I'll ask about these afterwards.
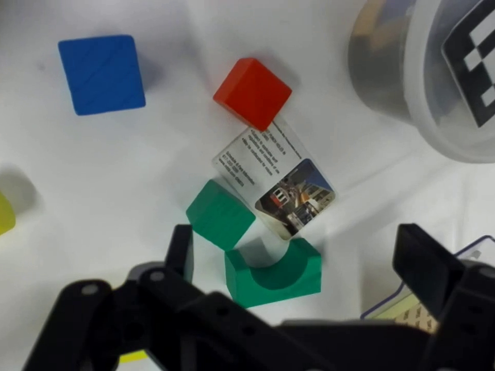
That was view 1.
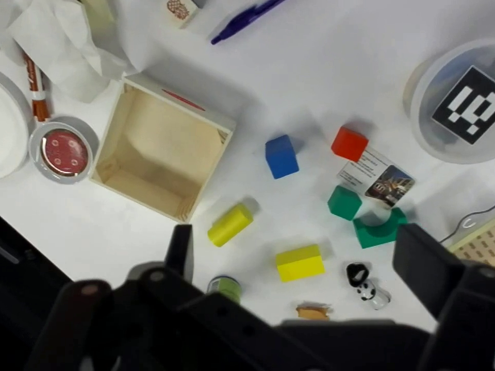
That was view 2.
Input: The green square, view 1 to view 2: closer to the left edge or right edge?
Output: Right edge
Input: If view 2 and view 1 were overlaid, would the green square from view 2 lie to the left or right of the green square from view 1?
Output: Right
